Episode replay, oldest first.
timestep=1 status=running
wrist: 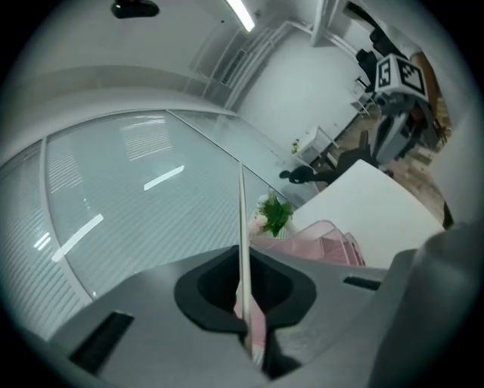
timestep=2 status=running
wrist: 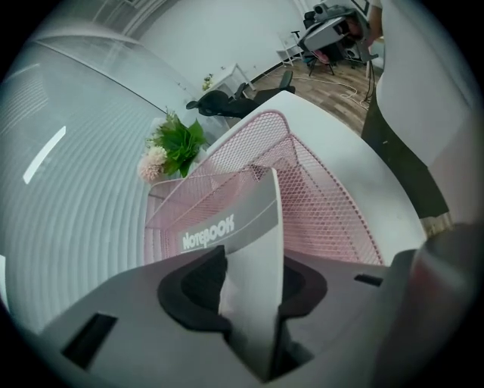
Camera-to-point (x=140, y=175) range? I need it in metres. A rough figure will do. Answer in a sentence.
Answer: Point (x=140, y=175) sits 0.2 m from the camera.
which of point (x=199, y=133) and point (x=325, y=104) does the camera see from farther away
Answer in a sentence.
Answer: In terms of distance to the camera, between point (x=199, y=133) and point (x=325, y=104) the larger belongs to point (x=325, y=104).
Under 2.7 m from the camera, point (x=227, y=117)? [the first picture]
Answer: Yes
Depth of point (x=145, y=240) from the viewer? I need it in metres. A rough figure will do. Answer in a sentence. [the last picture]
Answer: The z-distance from the camera to point (x=145, y=240) is 0.2 m.
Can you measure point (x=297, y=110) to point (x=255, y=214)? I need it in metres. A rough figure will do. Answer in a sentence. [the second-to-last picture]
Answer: In the real scene, point (x=297, y=110) and point (x=255, y=214) are separated by 3.2 m, point to point.
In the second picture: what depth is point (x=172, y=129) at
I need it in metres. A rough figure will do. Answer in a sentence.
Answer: Looking through the camera, point (x=172, y=129) is about 0.3 m away.
